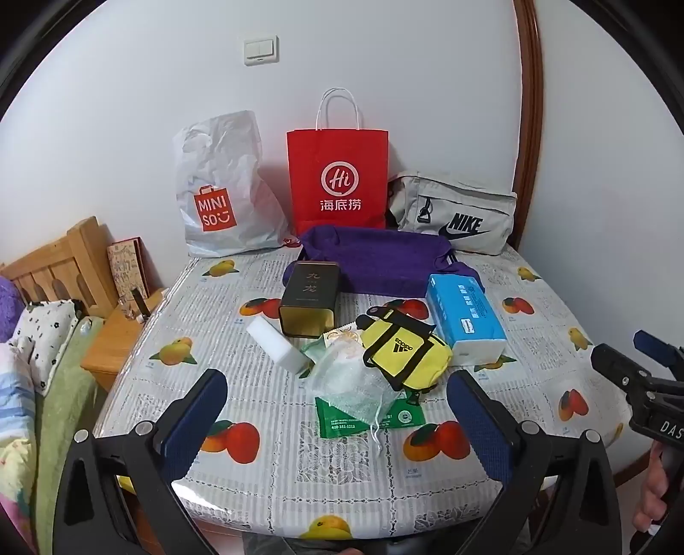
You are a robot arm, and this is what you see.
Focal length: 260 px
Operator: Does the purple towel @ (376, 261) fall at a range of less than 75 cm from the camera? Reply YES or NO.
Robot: YES
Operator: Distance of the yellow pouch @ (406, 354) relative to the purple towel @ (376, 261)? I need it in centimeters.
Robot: 31.1 cm
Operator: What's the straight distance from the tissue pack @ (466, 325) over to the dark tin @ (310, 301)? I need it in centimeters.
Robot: 21.9 cm
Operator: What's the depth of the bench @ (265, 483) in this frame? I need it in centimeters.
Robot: 21.9 cm
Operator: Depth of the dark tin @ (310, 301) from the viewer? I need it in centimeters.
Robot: 36.2 cm
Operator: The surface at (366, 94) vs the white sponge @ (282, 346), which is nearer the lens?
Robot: the white sponge @ (282, 346)
